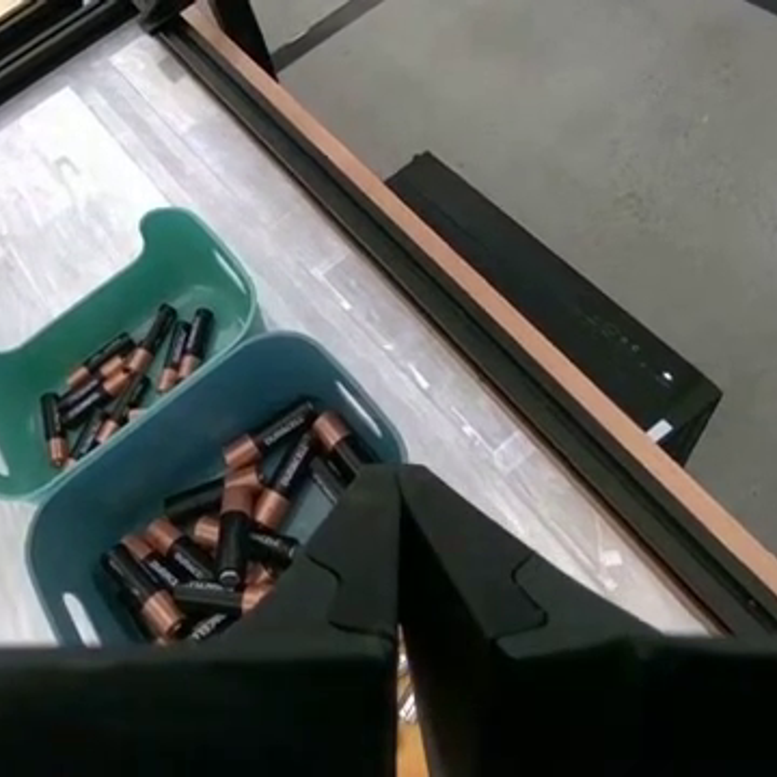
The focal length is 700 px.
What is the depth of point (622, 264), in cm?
130.9
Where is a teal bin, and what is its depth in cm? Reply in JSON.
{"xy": [186, 273], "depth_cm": 39.2}
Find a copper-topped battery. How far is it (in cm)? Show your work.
Pixel: (244, 452)
Edges: (225, 463), (313, 409)
Size in the image = √((313 − 225)² + (463 − 409)²) = 103 px
True size ≈ 5.0 cm
Depth = focal length × true size ÷ size in the image = 700 × 5.0 ÷ 103 = 34.0 cm
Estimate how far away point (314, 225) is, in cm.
41.2
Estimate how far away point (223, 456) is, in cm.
34.3
